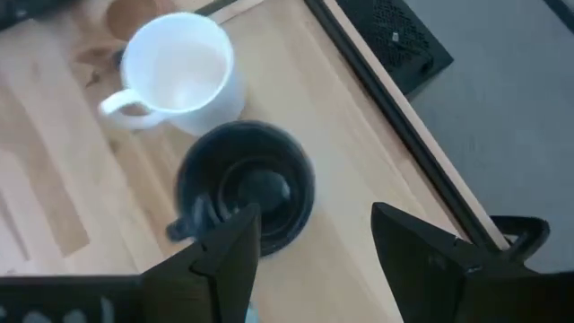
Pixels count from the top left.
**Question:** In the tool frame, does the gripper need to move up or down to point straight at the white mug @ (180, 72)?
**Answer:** up

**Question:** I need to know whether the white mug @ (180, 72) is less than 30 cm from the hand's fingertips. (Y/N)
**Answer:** Y

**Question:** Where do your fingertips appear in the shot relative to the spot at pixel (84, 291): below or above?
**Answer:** above

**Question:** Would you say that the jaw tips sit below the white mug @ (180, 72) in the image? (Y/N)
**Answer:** Y

